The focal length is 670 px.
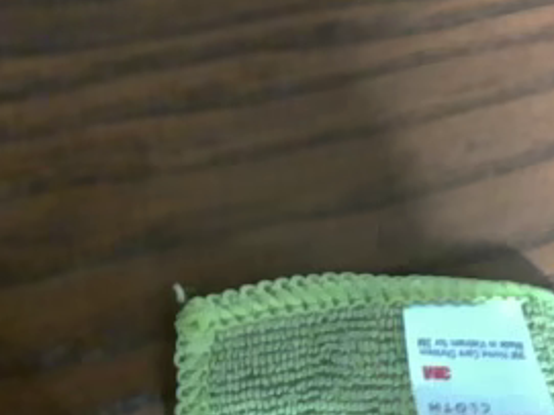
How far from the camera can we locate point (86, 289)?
0.315 ft

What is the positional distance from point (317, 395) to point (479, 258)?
3.9cm

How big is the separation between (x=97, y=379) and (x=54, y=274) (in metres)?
0.016

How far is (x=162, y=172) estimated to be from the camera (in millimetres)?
99

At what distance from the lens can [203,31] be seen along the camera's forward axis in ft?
0.328

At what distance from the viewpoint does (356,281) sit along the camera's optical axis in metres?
0.107

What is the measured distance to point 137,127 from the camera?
98mm

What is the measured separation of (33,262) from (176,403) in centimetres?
2.9

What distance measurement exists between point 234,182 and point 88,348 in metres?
0.032

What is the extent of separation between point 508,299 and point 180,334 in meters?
0.055

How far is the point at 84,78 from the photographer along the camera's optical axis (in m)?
0.095

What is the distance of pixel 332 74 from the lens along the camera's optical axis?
10.6 centimetres

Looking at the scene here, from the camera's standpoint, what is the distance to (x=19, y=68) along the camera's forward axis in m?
0.093

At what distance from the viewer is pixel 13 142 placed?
9.3 cm

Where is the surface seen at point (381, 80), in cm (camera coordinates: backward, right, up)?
(-10.9, 1.7, 2.0)

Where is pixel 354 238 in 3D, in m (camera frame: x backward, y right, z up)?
(-0.109, 0.013, -0.005)

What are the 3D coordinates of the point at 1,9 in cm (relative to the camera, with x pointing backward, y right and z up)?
(-9.2, -3.6, 2.6)
